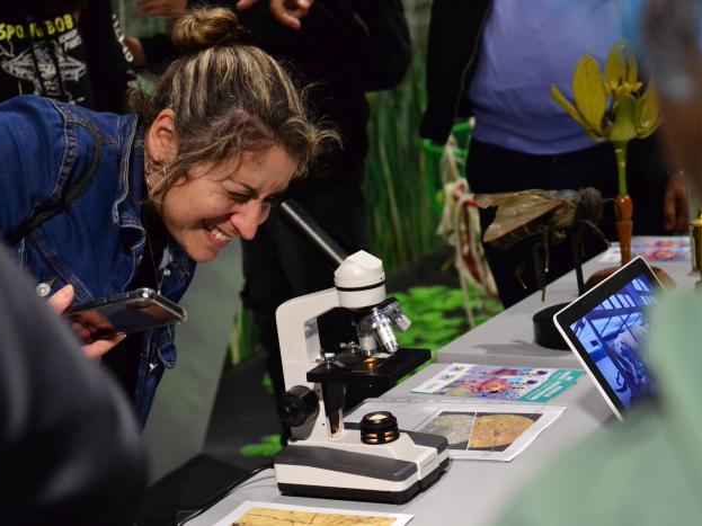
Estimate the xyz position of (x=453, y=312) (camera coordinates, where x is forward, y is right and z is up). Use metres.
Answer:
(6.09, 0.53, -0.25)

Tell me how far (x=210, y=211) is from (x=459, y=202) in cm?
302

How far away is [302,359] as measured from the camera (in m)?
2.02

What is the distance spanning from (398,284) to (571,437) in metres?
4.63

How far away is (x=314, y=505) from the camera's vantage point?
74.3 inches

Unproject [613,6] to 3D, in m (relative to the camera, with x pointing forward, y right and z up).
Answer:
(0.52, 0.12, 0.11)

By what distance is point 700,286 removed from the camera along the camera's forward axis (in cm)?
260

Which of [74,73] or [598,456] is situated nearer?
[598,456]

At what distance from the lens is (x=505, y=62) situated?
138 inches

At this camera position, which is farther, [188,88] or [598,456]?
[188,88]

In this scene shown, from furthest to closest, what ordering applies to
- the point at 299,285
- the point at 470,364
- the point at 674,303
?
the point at 299,285 → the point at 470,364 → the point at 674,303

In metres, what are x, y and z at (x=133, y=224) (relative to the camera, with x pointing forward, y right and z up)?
(2.15, -0.39, 0.07)

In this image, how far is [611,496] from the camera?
465 mm

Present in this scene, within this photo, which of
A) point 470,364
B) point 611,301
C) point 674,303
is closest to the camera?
point 674,303

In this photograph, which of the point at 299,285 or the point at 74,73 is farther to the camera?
the point at 299,285

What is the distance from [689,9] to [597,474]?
0.62 ft

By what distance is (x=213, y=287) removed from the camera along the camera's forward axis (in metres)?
4.13

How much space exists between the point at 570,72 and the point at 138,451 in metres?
2.90

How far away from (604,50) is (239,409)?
7.42 feet

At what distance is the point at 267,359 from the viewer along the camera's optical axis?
12.5ft

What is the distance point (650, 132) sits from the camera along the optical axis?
291 cm

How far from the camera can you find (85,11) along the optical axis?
10.2ft

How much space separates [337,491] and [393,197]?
474 centimetres
